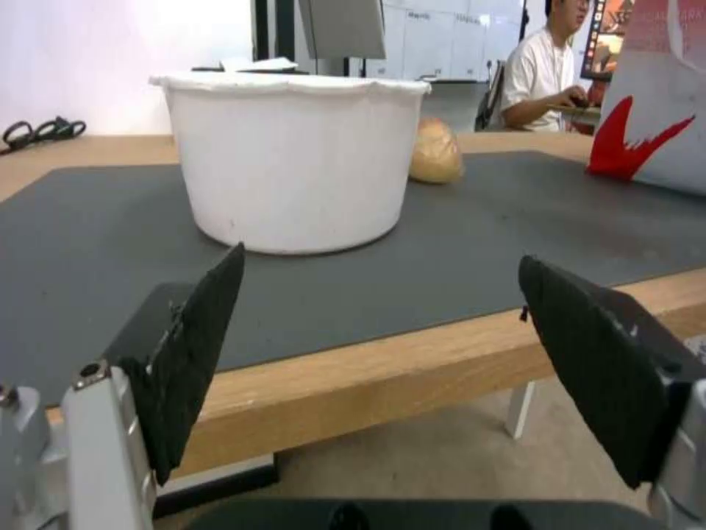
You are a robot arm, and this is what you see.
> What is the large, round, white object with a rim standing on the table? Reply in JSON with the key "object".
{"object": "tub"}
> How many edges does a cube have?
A cube has twelve edges.
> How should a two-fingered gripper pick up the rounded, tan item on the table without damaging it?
Close the fingers slowly around its sides and use only a light grip.
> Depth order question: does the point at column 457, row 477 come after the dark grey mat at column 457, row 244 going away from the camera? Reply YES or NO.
YES
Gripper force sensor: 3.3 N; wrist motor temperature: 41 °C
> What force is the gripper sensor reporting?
3.3 N
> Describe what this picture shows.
Two dark gripper fingers reach toward a wooden-edged table holding a white tub, a rounded tan item and a white bag with red markings, while a person in a white shirt sits at a computer in the background.
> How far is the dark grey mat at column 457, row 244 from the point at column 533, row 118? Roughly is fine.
1941 mm
